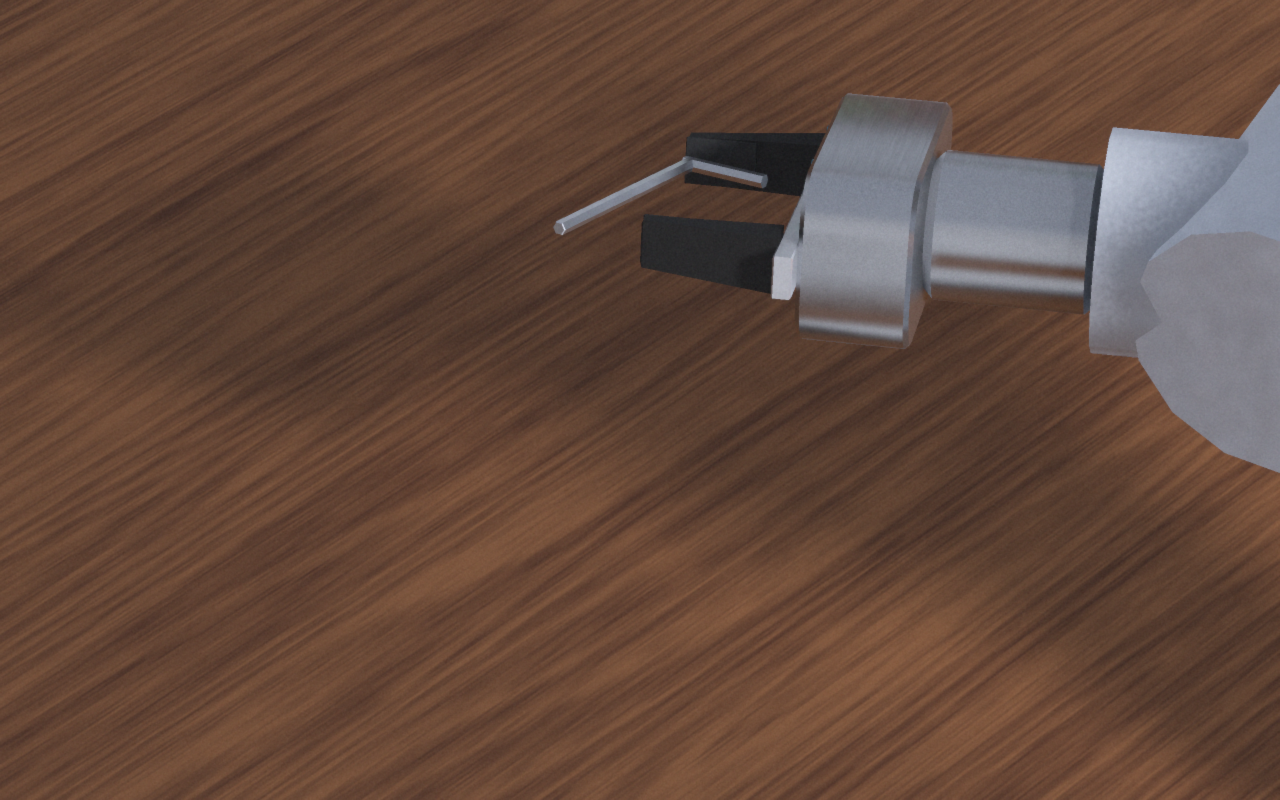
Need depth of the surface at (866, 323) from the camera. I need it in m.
approximately 1.34 meters
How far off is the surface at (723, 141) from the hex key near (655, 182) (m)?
approximately 0.03 meters
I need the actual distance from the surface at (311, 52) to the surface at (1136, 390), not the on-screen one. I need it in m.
approximately 0.38 meters
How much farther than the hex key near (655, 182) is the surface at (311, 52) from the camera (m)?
approximately 0.41 meters
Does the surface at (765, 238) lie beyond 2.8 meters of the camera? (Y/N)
N
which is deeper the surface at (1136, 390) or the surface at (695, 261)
the surface at (1136, 390)
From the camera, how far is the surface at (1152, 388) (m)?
approximately 1.66 meters
